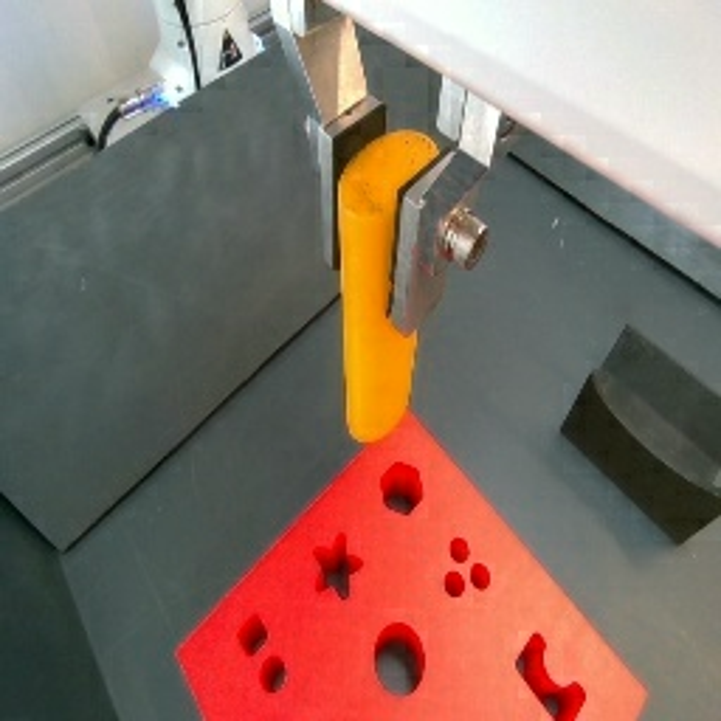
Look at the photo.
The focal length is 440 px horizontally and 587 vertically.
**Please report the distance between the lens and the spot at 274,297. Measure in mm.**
475 mm

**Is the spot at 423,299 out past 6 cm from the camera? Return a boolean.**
true

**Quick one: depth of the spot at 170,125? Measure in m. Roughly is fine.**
0.39 m

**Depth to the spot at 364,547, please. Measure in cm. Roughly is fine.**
34 cm

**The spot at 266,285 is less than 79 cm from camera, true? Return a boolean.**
true

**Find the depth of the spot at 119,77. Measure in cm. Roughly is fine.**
69 cm

